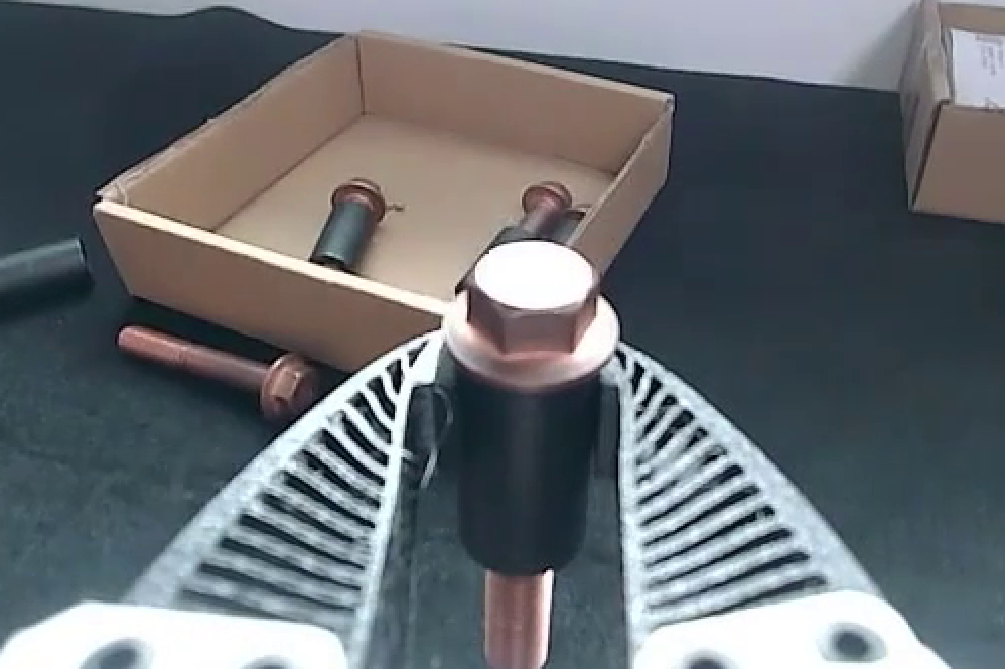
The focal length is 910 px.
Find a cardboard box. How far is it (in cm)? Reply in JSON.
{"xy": [421, 111], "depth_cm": 42.5}
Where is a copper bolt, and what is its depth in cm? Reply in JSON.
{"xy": [286, 383], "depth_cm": 28.0}
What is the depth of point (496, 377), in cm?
11.7
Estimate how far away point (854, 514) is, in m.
0.262
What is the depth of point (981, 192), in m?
0.366
